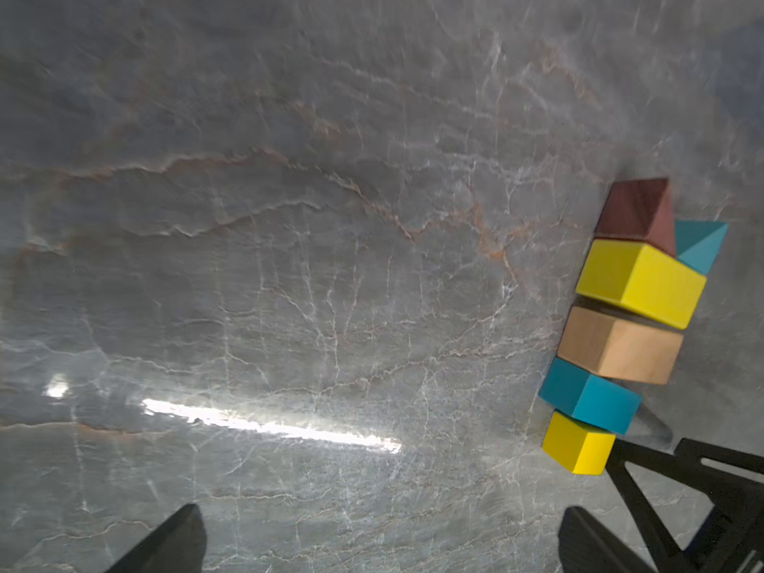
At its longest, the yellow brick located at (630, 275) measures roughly 6 centimeters.
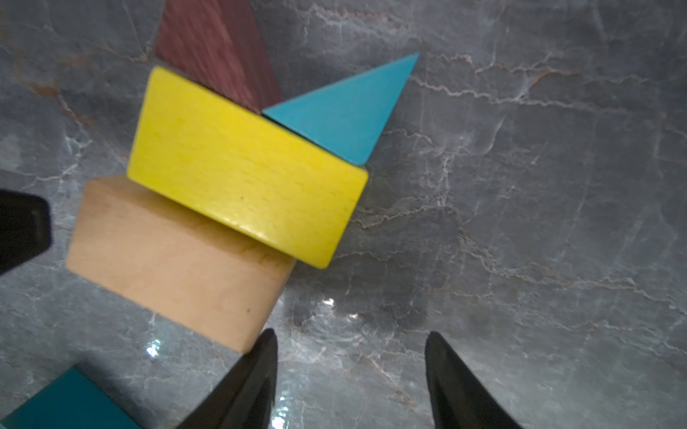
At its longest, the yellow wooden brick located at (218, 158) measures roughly 6 centimeters.
